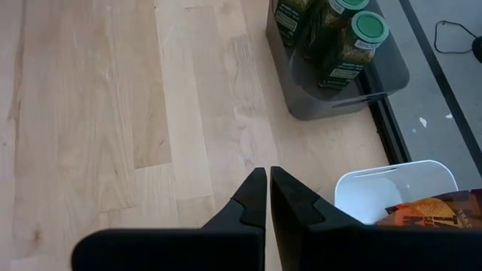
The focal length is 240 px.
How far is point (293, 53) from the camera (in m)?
0.383
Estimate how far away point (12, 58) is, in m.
0.338
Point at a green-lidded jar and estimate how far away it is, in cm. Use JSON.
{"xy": [365, 33], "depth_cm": 26.9}
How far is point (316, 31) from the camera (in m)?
0.328
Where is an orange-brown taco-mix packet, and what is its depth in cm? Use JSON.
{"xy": [449, 210], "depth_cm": 24.4}
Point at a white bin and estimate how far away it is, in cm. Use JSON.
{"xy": [372, 189], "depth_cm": 32.8}
